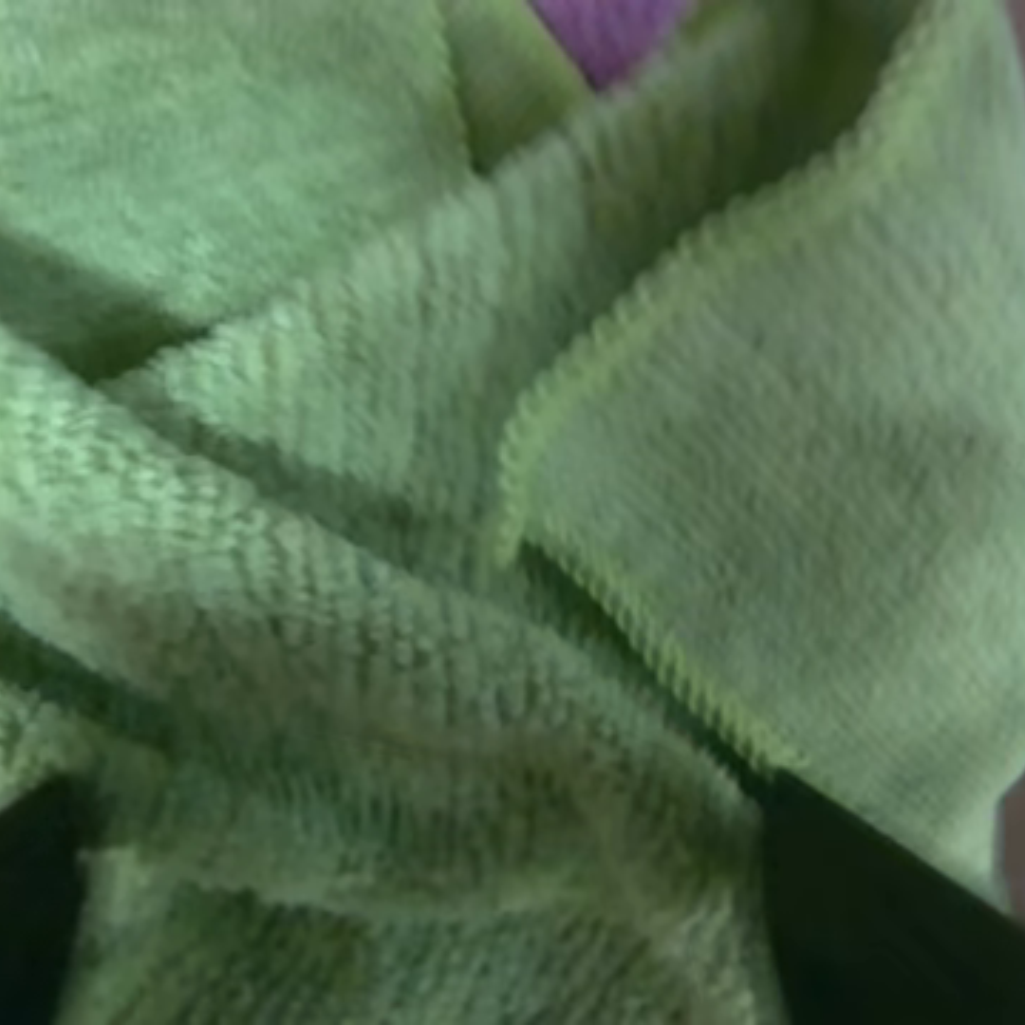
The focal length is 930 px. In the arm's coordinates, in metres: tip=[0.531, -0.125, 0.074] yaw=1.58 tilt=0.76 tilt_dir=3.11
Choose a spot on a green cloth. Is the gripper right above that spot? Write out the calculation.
Green cloth: pixel (283, 414)
Going straight down, the gripper lands at: (400, 845)
Offset right in the image: about -0.012 m
Offset up in the image: about 0.039 m
Image right, in the arm's axes = (cos(yaw), sin(yaw)) = (cos(1.58), sin(1.58)) = (-0.009, 1.000)
Image up, in the arm's axes = (-sin(yaw), cos(yaw)) = (-1.000, -0.009)
Move = offset right * image right + offset up * image up = -0.012 * (-0.009, 1.000) + 0.039 * (-1.000, -0.009) = (-0.039, -0.012) m
New position = tip + move = (0.531, -0.125) + (-0.039, -0.012) = (0.492, -0.137) m
Distance to move = sqrt((-0.039)^2 + (-0.012)^2) = 0.041 m
Lined up (within 0.02 m)? 0.041 >= 0.02, so no
